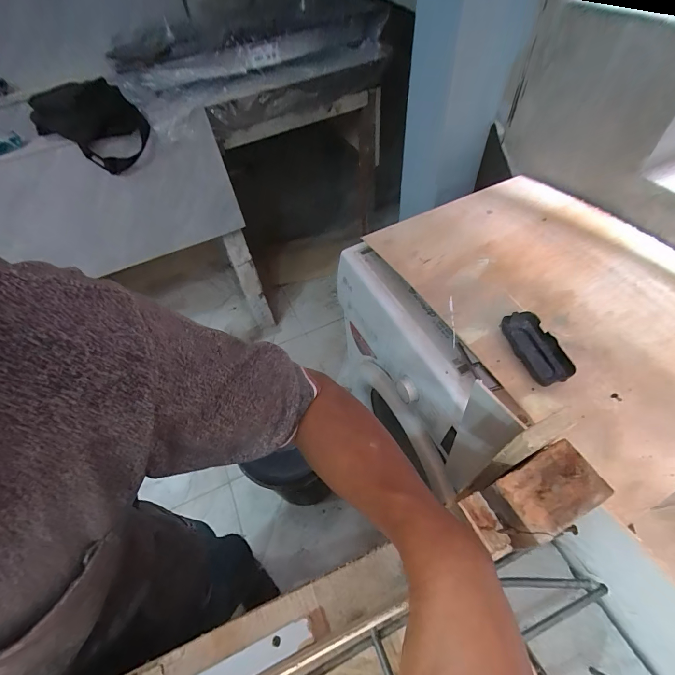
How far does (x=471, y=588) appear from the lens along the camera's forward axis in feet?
0.611

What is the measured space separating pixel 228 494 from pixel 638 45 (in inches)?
59.08

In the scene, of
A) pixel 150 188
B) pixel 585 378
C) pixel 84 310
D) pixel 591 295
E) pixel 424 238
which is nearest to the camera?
pixel 84 310

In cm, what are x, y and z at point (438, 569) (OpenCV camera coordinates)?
(5.5, 12.7, 19.3)

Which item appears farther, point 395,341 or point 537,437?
point 395,341

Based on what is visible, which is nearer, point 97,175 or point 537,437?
point 537,437

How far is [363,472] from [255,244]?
1838 mm

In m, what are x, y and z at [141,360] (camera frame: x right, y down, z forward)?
(-0.103, 0.012, 0.186)

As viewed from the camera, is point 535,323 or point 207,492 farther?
point 207,492

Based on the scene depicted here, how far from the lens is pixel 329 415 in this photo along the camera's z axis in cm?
30.6

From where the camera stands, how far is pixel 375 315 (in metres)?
0.668

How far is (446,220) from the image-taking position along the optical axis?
687 millimetres

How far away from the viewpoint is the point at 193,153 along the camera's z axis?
97.9 cm

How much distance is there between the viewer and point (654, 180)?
1.885 ft

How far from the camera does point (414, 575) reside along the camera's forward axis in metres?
0.197

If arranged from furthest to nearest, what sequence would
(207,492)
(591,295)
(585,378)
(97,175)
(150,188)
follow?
1. (207,492)
2. (150,188)
3. (97,175)
4. (591,295)
5. (585,378)

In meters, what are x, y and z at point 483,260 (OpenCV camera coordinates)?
(0.253, -0.133, 0.610)

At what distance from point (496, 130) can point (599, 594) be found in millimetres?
933

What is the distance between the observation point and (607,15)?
0.547 m

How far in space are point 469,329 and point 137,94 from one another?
36.26 inches

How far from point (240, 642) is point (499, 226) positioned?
0.704 m

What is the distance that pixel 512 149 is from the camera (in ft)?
2.730

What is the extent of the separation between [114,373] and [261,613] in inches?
10.94
